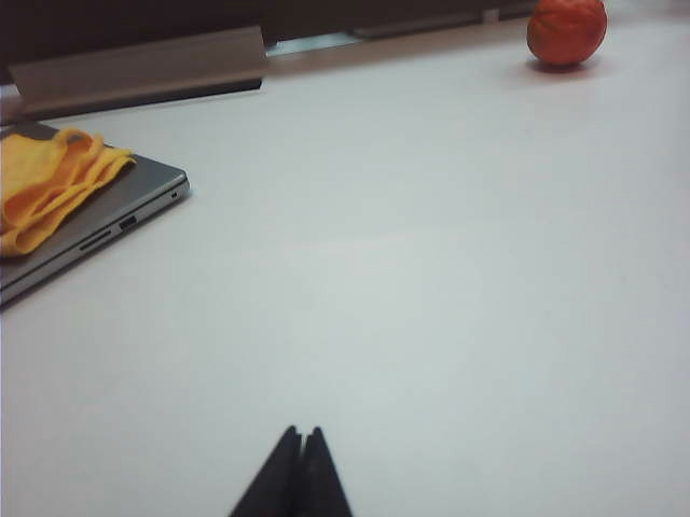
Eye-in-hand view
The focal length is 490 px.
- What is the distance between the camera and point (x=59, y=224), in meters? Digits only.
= 0.377
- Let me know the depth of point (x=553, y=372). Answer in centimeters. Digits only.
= 23.6
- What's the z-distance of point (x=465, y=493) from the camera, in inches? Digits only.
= 7.8
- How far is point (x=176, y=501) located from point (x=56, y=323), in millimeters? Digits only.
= 167
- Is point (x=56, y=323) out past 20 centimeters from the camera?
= yep
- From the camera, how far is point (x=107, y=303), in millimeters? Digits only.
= 327
